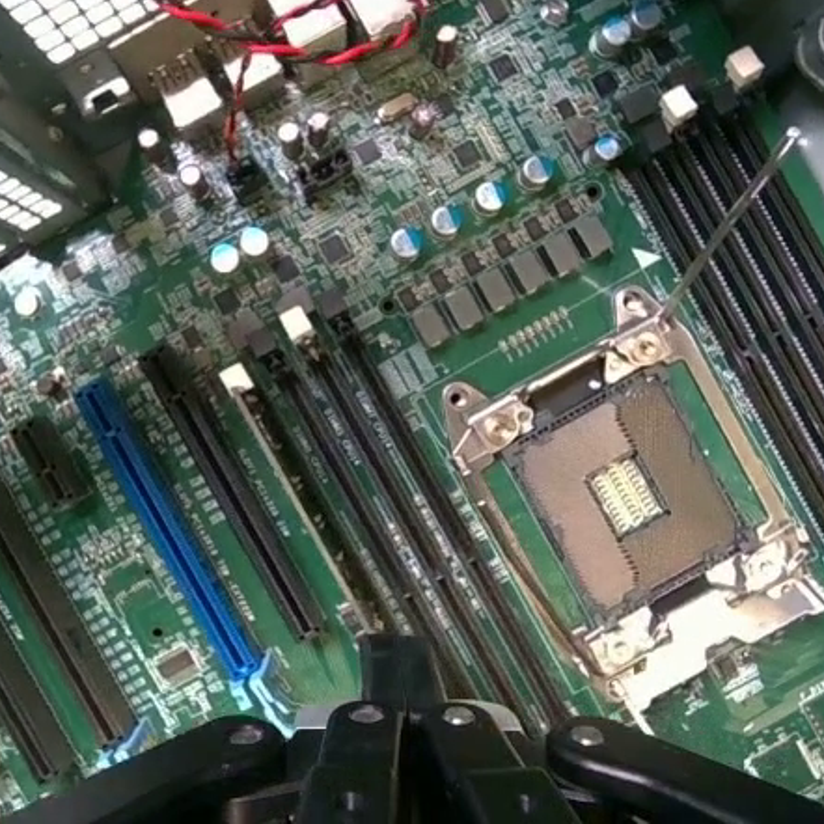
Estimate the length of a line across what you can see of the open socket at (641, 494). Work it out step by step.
True span ≈ 7.6 cm
Edges: (513, 565), (746, 436)
Span in the image = √((746 - 513)² + (565 - 436)²) = 266 px
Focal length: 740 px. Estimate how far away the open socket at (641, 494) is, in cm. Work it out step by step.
Depth = focal length × true span / span in the image = 740 × 7.6 / 266 = 21.1 cm
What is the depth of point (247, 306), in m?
0.21
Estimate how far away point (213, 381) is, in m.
0.21
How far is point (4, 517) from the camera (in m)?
0.20
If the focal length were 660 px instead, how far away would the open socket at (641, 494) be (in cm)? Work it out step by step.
Depth = focal length × true span / span in the image = 660 × 7.6 / 266 = 18.9 cm
